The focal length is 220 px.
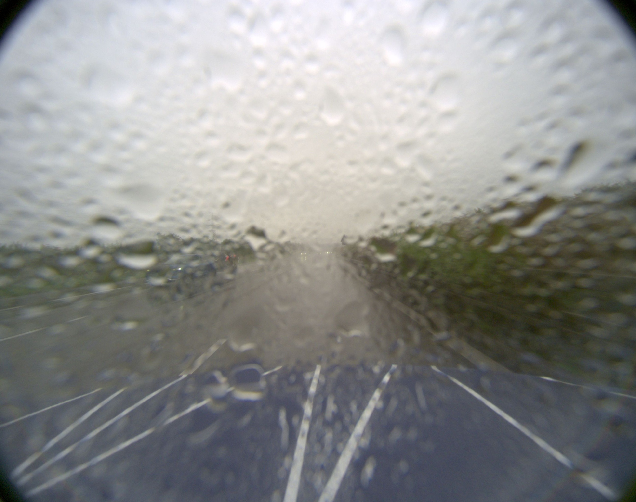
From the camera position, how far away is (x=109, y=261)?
19.8m

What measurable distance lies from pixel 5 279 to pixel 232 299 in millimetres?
14919

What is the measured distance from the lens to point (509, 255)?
359 centimetres

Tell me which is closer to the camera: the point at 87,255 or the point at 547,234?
the point at 547,234

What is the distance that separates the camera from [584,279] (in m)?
2.92

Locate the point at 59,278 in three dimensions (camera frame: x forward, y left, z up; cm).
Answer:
(1490, 1734, -167)

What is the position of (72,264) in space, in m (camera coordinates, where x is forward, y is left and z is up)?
(16.87, 18.64, -0.83)

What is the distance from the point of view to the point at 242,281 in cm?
1297

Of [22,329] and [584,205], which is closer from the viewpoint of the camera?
[584,205]

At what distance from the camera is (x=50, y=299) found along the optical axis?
14569 millimetres

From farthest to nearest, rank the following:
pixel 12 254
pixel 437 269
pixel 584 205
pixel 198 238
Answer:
pixel 198 238 → pixel 12 254 → pixel 437 269 → pixel 584 205

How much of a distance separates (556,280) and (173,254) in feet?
109

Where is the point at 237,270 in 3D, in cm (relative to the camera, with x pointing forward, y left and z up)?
(1796, 654, -141)

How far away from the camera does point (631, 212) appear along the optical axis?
263 cm

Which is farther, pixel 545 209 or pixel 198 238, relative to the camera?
pixel 198 238

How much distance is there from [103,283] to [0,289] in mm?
3906

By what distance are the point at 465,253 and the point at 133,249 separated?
27.7 m

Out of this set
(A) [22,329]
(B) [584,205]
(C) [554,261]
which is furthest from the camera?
(A) [22,329]

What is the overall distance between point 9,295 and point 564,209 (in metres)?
19.7

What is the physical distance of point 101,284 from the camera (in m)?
14.3

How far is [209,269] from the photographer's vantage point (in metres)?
13.8

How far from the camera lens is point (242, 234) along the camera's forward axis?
177 ft

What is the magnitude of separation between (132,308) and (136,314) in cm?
108
